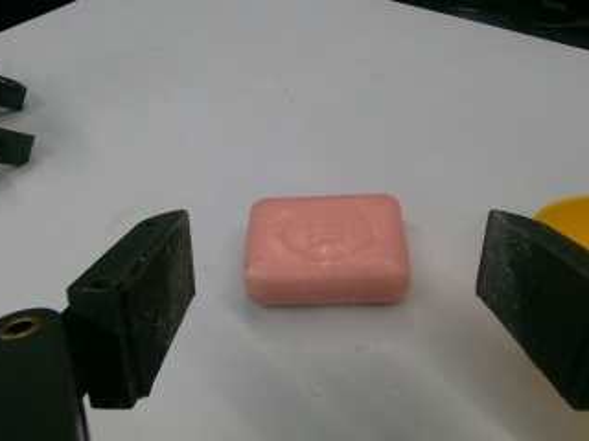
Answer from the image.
For a 40mm opening, is the pink soap bar narrow enough? True or false?

False

How long is it, the pink soap bar? (Unit: millimetres)

74

